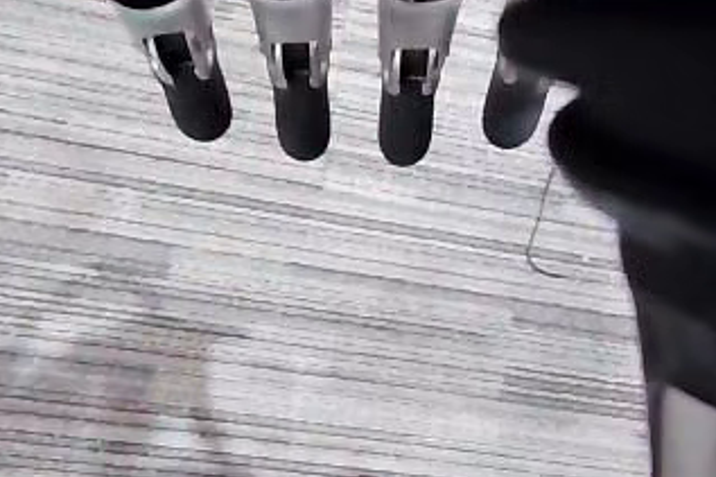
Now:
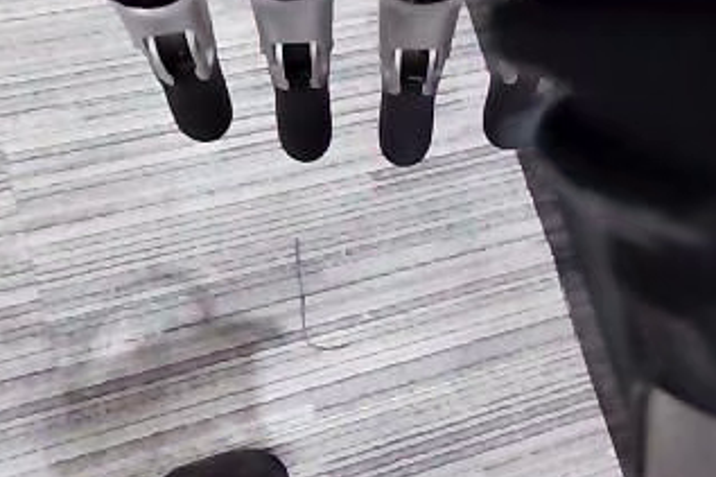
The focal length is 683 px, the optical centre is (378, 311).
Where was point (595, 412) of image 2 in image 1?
out of view
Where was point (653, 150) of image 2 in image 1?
on the gripper
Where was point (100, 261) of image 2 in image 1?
hidden
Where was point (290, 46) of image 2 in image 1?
on the gripper
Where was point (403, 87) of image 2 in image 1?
on the gripper
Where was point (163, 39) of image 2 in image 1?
on the gripper
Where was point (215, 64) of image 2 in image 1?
on the gripper
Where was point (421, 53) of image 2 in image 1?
on the gripper
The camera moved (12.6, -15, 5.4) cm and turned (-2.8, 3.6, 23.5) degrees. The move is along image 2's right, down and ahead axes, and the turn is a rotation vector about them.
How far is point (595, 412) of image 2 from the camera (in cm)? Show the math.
Match in image 1: out of view, so can't triangulate
Depth by eye ~ 61.4 cm
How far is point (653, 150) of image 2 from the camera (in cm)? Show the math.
Match in image 1: it moves with the camera, so can't triangulate
Depth by eye ~ 6.2 cm
